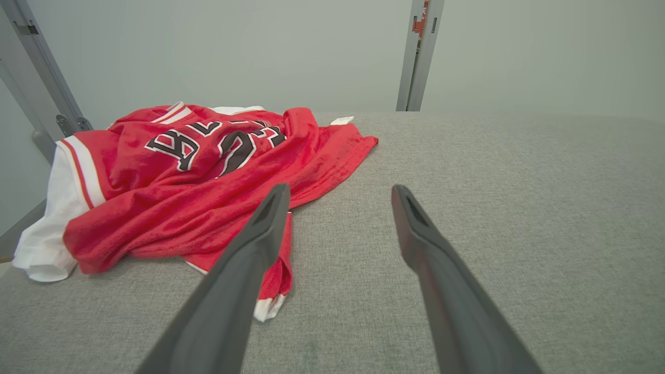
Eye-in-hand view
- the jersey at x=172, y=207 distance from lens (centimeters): 21.0
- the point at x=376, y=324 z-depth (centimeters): 17.1
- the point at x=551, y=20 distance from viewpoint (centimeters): 63.9
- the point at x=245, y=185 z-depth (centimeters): 23.7
